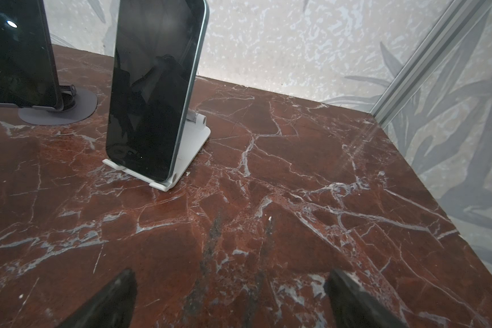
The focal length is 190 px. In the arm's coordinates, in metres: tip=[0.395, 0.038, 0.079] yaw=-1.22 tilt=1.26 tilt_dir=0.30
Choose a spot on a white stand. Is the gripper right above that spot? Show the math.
White stand: pixel (195, 135)
Where the gripper would land: (212, 311)
Offset right in the picture ~ -0.033 m
Offset up in the picture ~ 0.176 m
Picture right, in the arm's axes = (cos(yaw), sin(yaw)) = (cos(-1.22), sin(-1.22)) = (0.344, -0.939)
Picture up, in the arm's axes = (-sin(yaw), cos(yaw)) = (0.939, 0.344)
Move = offset right * picture right + offset up * picture up = -0.033 * (0.344, -0.939) + 0.176 * (0.939, 0.344) = (0.154, 0.092) m
New position = tip + move = (0.395, 0.038) + (0.154, 0.092) = (0.549, 0.130) m
Length of the move = sqrt(0.154**2 + 0.092**2) = 0.179 m
Lined up (within 0.02 m)? 0.179 >= 0.02, so no
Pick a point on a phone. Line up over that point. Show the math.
Phone: pixel (161, 30)
Where the gripper would land: (212, 311)
Offset right in the picture ~ -0.060 m
Offset up in the picture ~ 0.143 m
Picture right, in the arm's axes = (cos(yaw), sin(yaw)) = (cos(-1.22), sin(-1.22)) = (0.344, -0.939)
Picture up, in the arm's axes = (-sin(yaw), cos(yaw)) = (0.939, 0.344)
Move = offset right * picture right + offset up * picture up = -0.060 * (0.344, -0.939) + 0.143 * (0.939, 0.344) = (0.114, 0.106) m
New position = tip + move = (0.395, 0.038) + (0.114, 0.106) = (0.509, 0.144) m
Length of the move = sqrt(0.114**2 + 0.106**2) = 0.156 m
Already lined up (within 0.02 m)? 0.156 >= 0.02, so no
